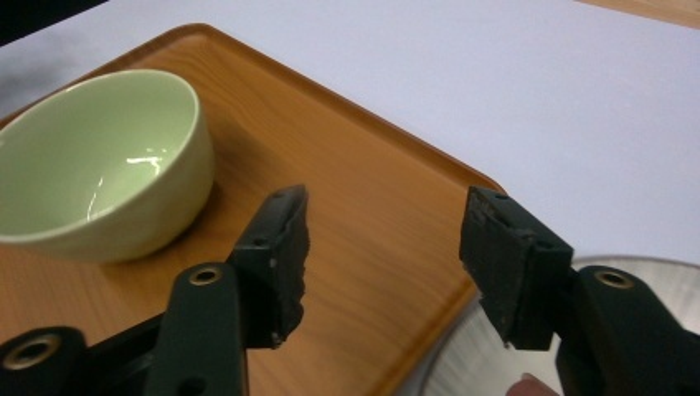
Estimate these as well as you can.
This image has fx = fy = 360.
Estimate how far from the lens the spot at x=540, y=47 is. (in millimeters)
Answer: 286 mm from the camera.
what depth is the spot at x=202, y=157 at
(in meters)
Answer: Around 0.200 m.
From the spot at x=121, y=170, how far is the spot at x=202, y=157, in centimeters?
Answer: The distance is about 9.5 cm.
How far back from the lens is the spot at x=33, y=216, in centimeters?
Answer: It's about 20.7 cm away.
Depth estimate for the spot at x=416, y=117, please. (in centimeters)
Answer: 25.8 cm.
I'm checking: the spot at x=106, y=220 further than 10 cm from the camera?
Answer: yes
